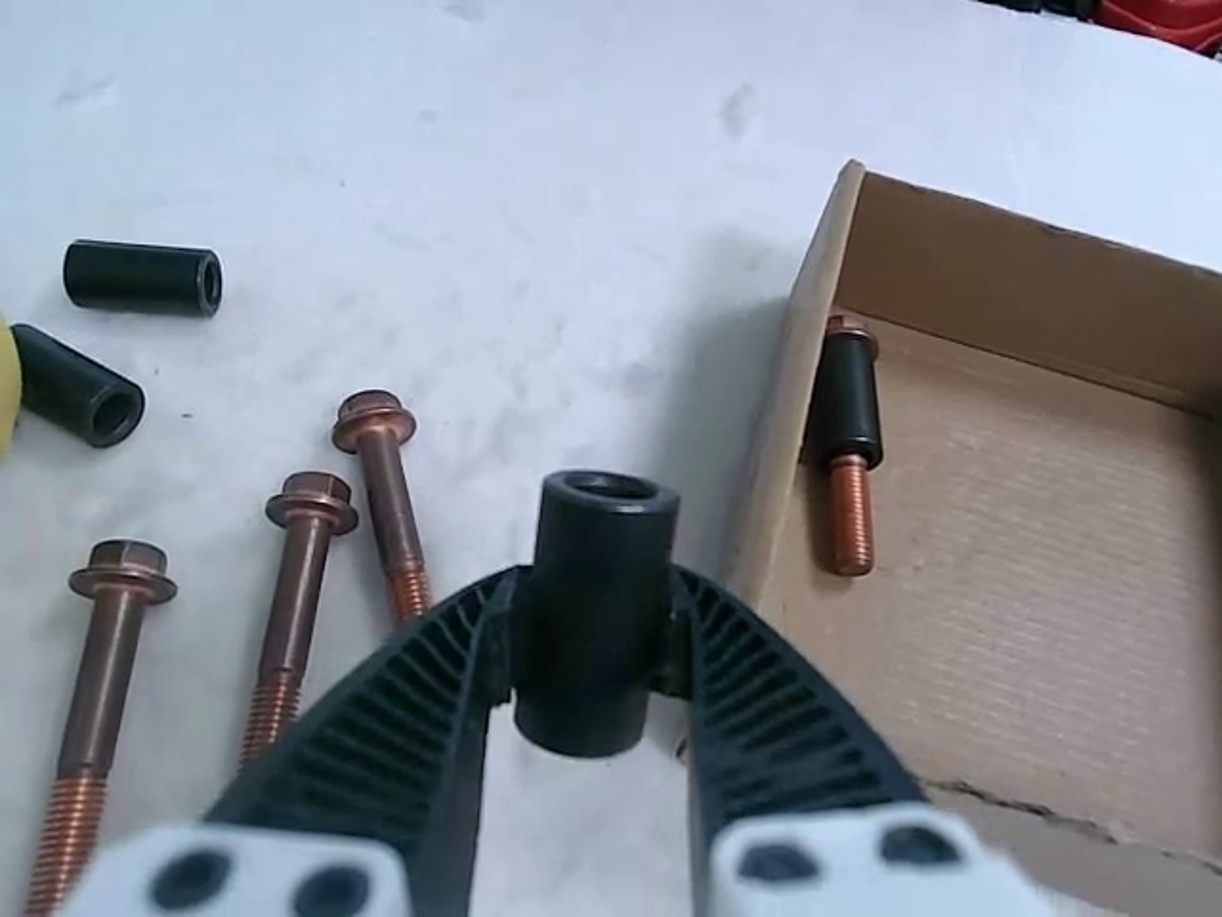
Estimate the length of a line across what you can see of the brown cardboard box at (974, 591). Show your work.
True size ≈ 15.2 cm
Edges: (974, 203), (974, 820)
Size in pixels = 820 - 203 = 617 px
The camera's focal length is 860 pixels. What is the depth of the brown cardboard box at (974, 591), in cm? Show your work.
Distance from the camera = focal length * true size / size in pixels = 860 * 15.2 / 617 = 21.2 cm
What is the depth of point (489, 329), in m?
0.254
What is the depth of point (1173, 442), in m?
0.264
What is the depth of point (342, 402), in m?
0.234
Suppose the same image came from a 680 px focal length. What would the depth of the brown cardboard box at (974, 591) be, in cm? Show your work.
Distance from the camera = focal length * true size / size in pixels = 680 * 15.2 / 617 = 16.8 cm
